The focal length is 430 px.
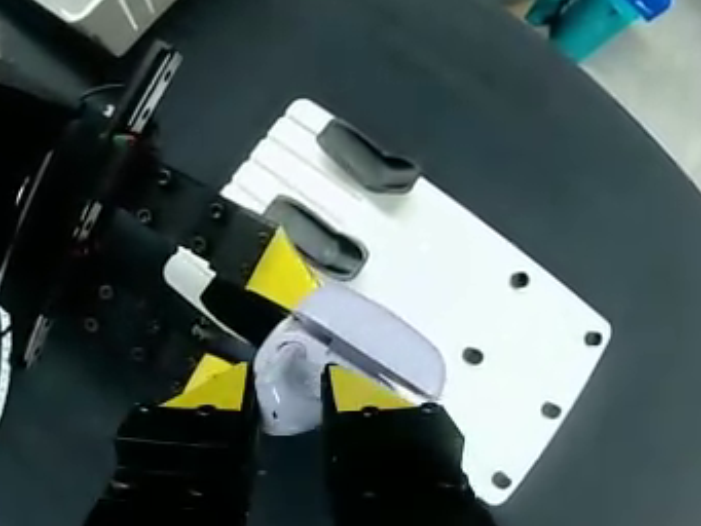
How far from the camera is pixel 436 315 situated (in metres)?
0.283

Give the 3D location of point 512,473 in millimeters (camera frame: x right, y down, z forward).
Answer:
(123, 158, 279)

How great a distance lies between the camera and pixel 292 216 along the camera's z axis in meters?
0.253

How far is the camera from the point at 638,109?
1.210 meters

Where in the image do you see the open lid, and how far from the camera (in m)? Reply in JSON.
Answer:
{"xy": [364, 335], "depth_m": 0.112}

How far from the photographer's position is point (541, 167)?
1.010 ft

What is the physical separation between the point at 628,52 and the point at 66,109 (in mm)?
1747

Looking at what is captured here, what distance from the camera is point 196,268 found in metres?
0.273

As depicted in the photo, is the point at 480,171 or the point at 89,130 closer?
the point at 89,130

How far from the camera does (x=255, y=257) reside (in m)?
0.127

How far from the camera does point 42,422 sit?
0.259 m

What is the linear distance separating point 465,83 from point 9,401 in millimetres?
446

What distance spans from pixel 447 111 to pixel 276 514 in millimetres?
319

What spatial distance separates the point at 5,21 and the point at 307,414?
0.465 metres

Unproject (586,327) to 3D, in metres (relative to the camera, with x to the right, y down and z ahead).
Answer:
(0.180, 0.054, 0.293)

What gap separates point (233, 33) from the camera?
29.8 cm

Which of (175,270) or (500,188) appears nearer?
(175,270)
